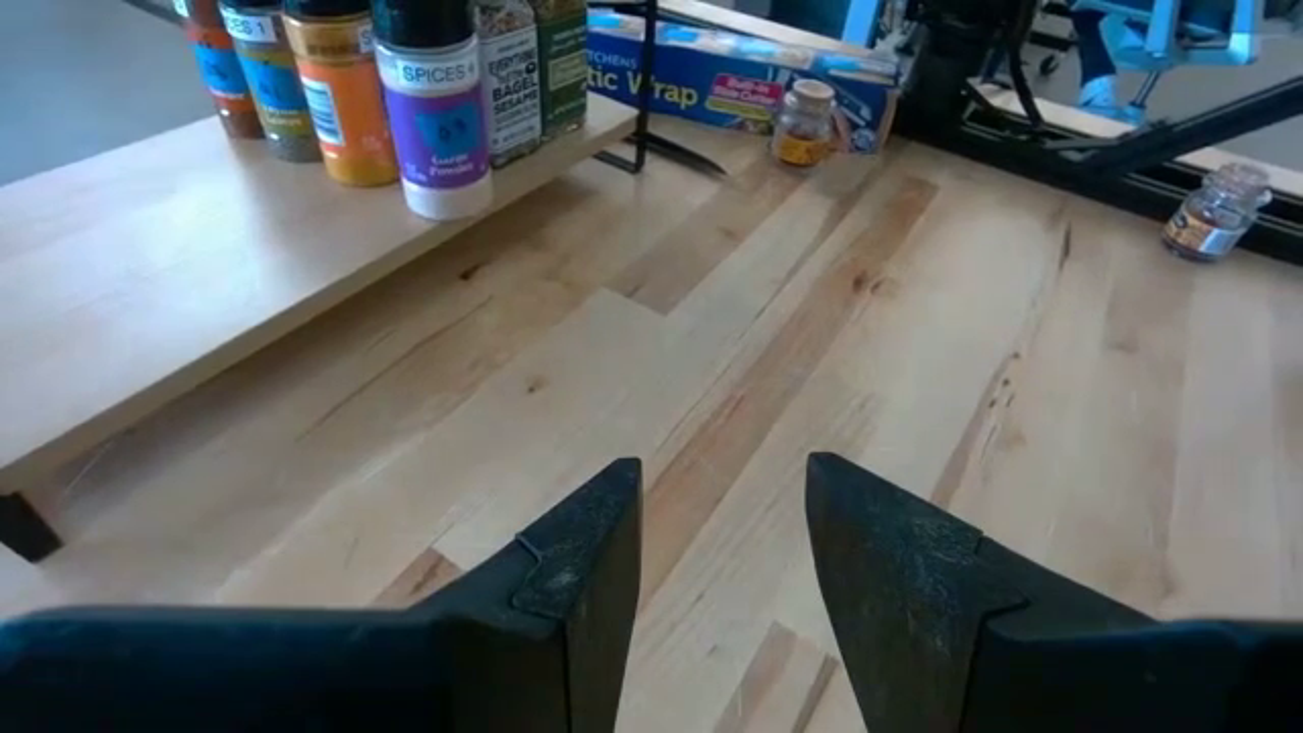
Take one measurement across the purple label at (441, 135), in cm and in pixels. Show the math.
Physical size ~ 4.4 cm
Edges: (395, 140), (485, 131)
Size in the image = sqrt((485 - 395)**2 + (140 - 131)**2) = 90 px
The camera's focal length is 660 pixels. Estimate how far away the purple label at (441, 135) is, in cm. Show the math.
Distance = focal length * physical size / size in the image = 660 * 4.4 / 90 = 32.3 cm
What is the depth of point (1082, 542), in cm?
29.4
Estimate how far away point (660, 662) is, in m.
0.24
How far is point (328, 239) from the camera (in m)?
0.33
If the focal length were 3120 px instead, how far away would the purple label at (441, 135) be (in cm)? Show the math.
Distance = focal length * physical size / size in the image = 3120 * 4.4 / 90 = 152.5 cm
